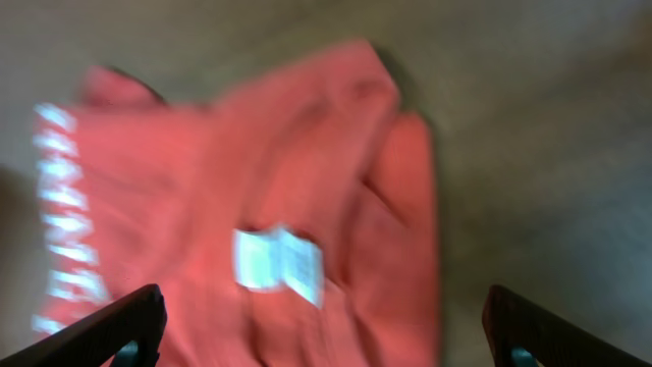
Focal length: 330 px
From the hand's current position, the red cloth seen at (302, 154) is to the left.
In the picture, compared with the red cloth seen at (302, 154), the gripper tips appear lower.
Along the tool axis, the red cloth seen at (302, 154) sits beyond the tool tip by 11 cm.
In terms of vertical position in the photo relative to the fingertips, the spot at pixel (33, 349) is further down.
